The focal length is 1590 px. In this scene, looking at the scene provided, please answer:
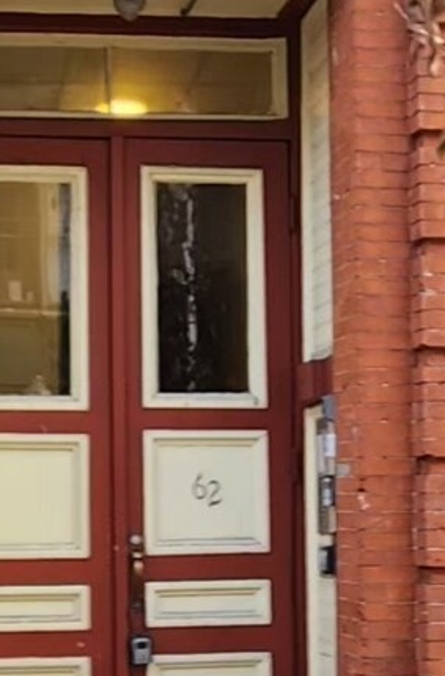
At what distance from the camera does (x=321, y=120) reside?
658 cm

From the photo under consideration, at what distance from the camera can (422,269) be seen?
594 centimetres

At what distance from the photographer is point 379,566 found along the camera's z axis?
5935 mm

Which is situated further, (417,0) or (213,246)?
(213,246)

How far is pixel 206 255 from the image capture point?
6.94m

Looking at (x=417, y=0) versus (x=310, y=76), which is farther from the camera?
(x=310, y=76)

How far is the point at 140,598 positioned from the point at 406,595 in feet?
4.21

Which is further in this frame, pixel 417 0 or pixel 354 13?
pixel 354 13

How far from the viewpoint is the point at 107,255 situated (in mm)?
6813

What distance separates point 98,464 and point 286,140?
64.1 inches

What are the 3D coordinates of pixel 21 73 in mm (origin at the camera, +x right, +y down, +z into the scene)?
(-872, -1149, 6856)

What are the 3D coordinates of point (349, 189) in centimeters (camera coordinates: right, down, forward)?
(49, -57, 608)

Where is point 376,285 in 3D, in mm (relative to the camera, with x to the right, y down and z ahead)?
(578, -198, 5996)

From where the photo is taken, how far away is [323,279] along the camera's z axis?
6549 millimetres

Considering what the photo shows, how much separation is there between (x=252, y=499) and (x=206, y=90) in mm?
1792

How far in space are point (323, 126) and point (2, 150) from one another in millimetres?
1382

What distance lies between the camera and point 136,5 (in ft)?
21.3

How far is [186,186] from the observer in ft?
22.7

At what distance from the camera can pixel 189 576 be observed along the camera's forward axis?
6.77 meters

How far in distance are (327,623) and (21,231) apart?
6.87 ft

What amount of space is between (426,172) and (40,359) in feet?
6.25
